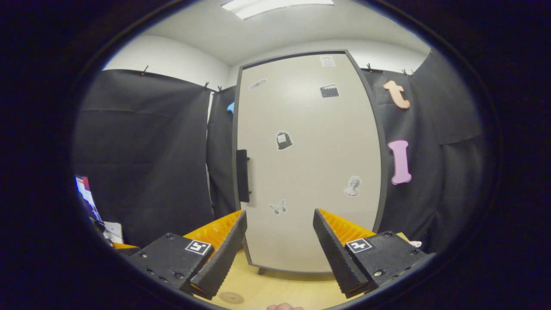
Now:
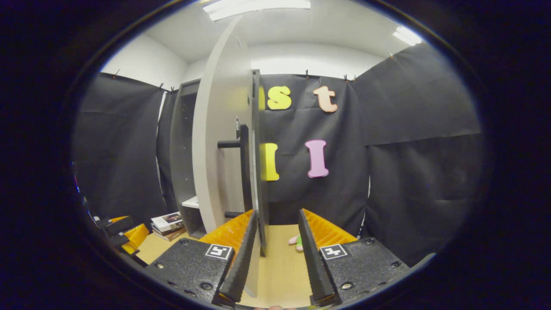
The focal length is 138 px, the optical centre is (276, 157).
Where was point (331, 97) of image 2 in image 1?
[401, 92]
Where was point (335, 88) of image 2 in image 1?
[401, 83]
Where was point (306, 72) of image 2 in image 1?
[368, 66]
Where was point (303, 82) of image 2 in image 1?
[369, 77]
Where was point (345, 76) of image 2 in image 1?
[404, 71]
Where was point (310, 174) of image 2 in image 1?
[393, 180]
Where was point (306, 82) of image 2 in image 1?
[372, 76]
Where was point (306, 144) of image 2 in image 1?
[390, 145]
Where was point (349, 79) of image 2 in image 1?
[408, 73]
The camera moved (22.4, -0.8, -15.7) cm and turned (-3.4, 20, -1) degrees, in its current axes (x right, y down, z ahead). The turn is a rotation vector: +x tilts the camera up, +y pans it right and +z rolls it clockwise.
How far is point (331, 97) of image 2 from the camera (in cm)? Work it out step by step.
Match in image 1: (401, 92)
Lens distortion: too large to triangulate
Depth by eye ≈ 100.3 cm
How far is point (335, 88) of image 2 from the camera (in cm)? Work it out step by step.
Match in image 1: (401, 83)
Lens distortion: too large to triangulate
Depth by eye ≈ 99.7 cm
